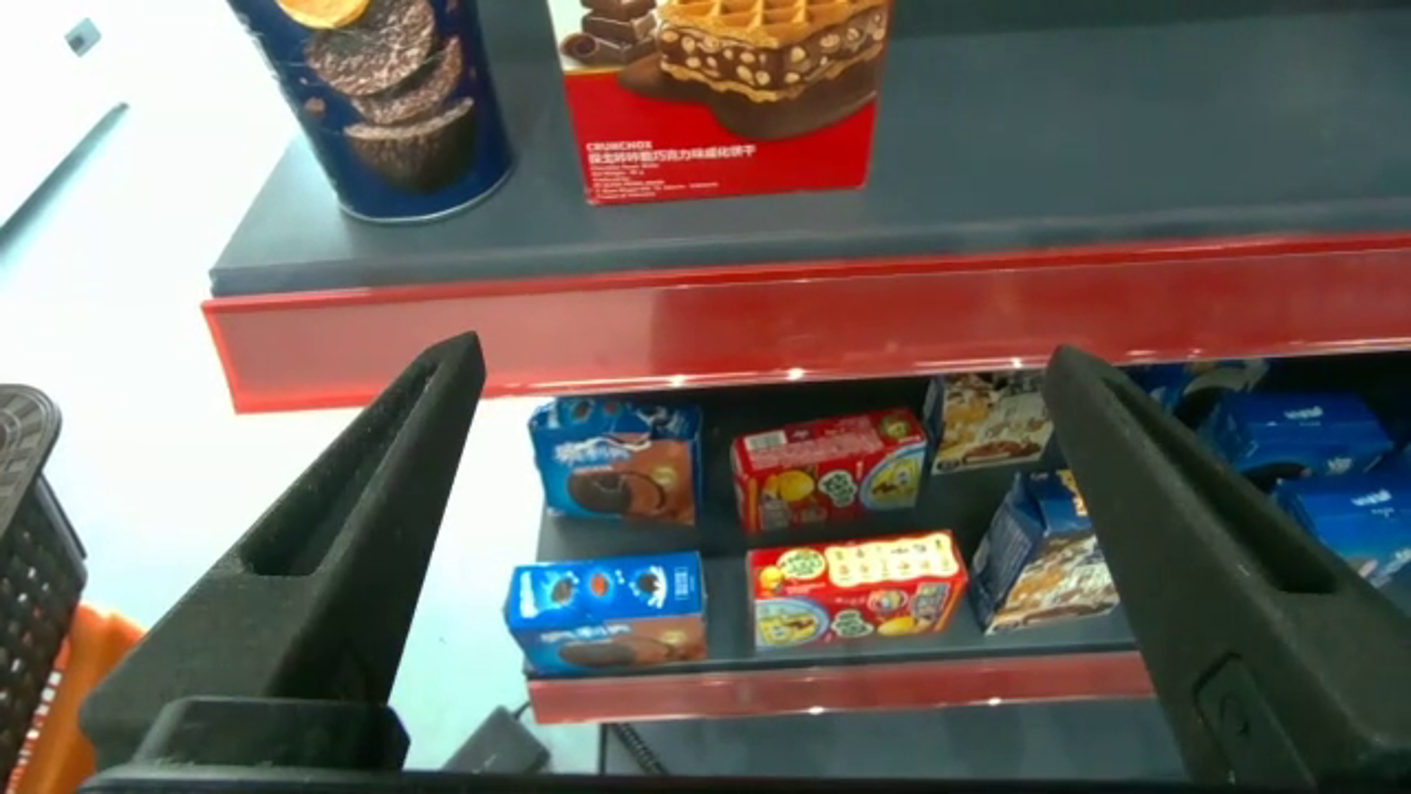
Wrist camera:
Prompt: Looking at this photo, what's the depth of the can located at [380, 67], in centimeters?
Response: 21.4 cm.

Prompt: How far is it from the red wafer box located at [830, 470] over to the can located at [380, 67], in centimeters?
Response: 43.7 cm.

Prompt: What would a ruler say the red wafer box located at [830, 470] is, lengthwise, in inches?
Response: 6.0 in.

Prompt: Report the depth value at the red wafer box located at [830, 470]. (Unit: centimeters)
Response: 57.5 cm.

